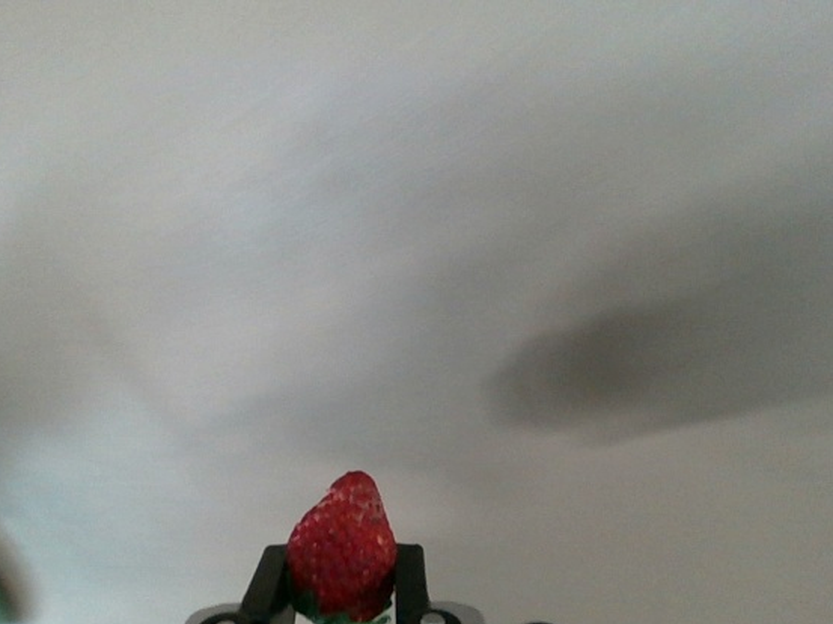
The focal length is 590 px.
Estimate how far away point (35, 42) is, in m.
0.20
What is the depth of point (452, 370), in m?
0.20
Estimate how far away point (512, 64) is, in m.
0.15
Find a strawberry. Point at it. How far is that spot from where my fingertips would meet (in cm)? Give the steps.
Where the fingertips would meet: at (343, 576), depth ~ 16.4 cm
Strawberry: at (342, 549), depth ~ 13.9 cm
Ahead = object depth - fingertip depth = 13.9 - 16.4 = -2.5 cm
Right of the fingertips ~ 0.1 cm
Down from the fingertips ~ -1.6 cm
Distance = sqrt(ahead**2 + right**2 + down**2) = sqrt((-2.5)**2 + 0.1**2 + (-1.6)**2) = 3.0 cm
